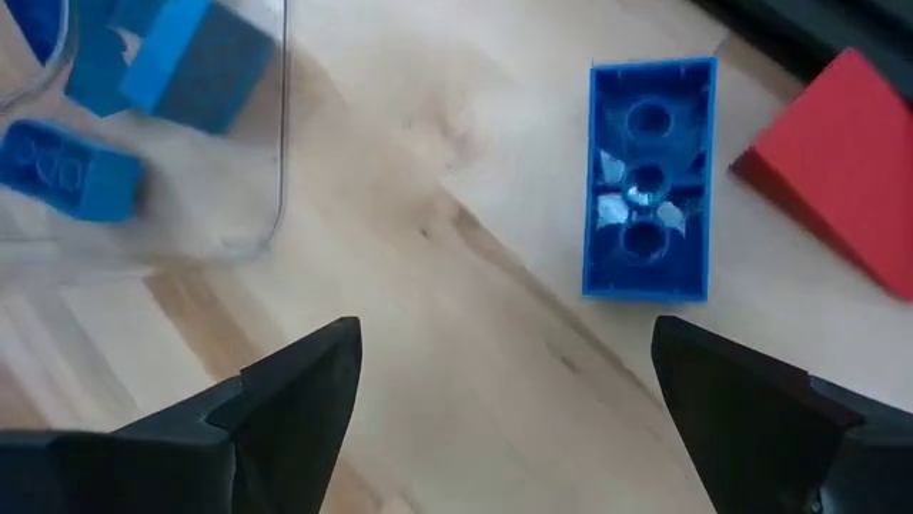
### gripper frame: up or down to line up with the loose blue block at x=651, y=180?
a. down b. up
b

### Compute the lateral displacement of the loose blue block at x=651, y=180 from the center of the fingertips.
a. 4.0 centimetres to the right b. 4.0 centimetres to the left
a

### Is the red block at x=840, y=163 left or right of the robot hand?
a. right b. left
a

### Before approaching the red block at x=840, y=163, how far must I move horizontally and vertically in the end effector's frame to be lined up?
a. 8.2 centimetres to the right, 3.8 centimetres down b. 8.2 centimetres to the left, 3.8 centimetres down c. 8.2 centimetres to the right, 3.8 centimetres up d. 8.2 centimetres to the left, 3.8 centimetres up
c

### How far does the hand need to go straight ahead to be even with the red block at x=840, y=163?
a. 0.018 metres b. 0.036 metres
a

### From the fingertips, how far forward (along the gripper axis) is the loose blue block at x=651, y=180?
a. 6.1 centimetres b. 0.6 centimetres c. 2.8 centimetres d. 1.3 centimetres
c

